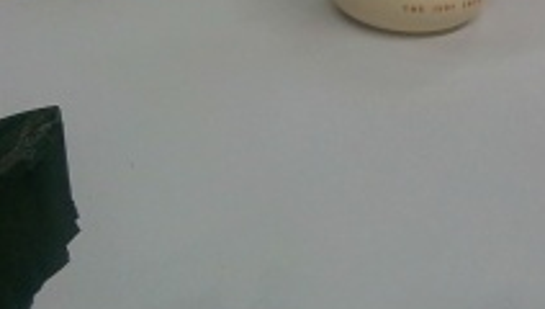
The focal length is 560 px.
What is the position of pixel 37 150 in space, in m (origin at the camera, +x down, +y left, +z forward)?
(-0.001, 0.033, 0.080)

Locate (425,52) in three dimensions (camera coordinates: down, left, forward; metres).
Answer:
(-0.060, -0.090, 0.322)

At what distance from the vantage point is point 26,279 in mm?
79

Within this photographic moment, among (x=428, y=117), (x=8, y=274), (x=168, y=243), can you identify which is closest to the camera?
(x=8, y=274)

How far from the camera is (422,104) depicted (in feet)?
0.925

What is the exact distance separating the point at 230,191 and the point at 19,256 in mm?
161

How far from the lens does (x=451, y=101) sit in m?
0.284

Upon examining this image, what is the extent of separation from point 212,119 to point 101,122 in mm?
54

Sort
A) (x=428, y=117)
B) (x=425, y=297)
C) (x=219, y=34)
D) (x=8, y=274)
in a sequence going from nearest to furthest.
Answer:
(x=8, y=274) < (x=425, y=297) < (x=428, y=117) < (x=219, y=34)

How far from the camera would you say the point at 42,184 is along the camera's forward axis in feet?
0.267

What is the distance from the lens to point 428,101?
285mm

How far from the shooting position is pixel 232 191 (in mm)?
238

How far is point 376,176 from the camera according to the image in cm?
24.3

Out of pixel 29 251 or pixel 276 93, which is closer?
pixel 29 251

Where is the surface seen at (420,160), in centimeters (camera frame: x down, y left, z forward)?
(0.3, -6.7, 24.9)

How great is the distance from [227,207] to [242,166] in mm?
25

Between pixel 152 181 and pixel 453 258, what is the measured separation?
0.415 feet

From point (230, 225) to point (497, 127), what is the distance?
13.9cm

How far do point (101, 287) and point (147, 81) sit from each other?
0.132 meters

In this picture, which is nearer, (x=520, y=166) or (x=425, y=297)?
(x=425, y=297)

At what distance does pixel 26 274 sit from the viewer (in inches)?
3.12

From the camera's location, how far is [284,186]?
0.239 metres
